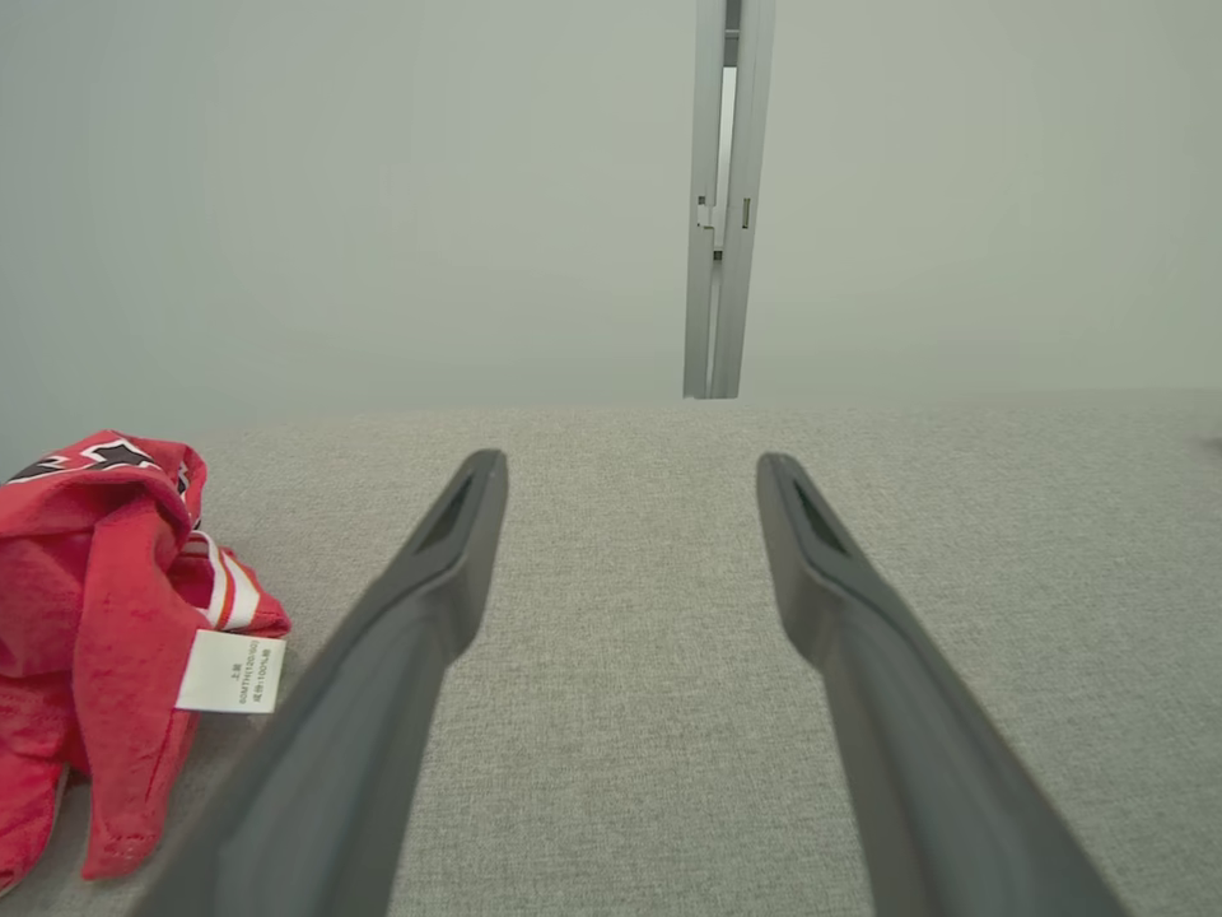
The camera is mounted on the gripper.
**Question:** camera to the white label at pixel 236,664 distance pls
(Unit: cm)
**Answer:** 21.9 centimetres

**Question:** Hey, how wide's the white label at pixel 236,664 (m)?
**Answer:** 0.030 metres

